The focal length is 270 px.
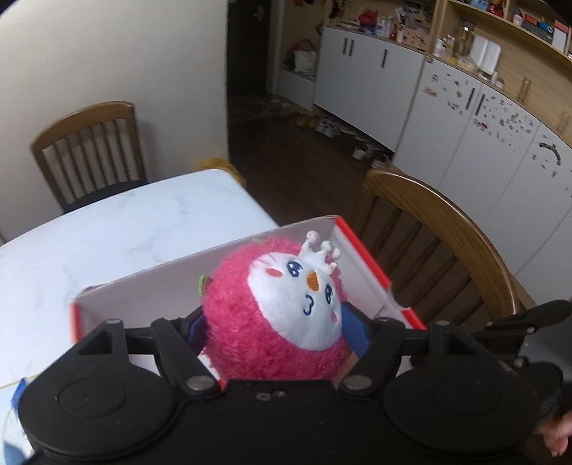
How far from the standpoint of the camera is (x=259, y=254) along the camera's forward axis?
0.130 m

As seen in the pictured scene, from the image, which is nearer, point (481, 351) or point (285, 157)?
point (481, 351)

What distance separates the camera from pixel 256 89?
2619mm

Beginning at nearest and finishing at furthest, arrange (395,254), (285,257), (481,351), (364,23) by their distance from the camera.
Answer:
(481,351) → (285,257) → (395,254) → (364,23)

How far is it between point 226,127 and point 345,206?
2.751 feet

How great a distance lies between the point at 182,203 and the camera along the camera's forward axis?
1.376ft

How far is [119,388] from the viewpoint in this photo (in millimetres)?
50

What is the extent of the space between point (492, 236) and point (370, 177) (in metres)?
1.377

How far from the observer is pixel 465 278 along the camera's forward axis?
1.442 feet

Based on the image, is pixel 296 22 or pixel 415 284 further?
pixel 296 22

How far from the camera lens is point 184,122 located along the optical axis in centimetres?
103.4

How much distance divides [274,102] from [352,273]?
2.594 metres

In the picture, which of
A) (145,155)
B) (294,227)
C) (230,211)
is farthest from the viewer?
(145,155)

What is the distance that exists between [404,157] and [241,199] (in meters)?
1.670

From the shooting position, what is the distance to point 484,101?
1000 mm

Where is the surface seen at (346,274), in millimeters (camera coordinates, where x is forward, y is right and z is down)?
(273, 68, 32)

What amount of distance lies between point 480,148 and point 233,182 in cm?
149.3

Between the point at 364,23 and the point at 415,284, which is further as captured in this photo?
the point at 364,23

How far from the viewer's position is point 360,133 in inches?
83.52

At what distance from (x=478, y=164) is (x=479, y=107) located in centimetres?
34.4

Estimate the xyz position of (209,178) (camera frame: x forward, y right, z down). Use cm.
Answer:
(46.8, -13.3, -12.0)

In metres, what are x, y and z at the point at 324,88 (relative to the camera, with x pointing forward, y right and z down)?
(2.053, 0.375, -1.376)

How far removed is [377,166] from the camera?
1.865m
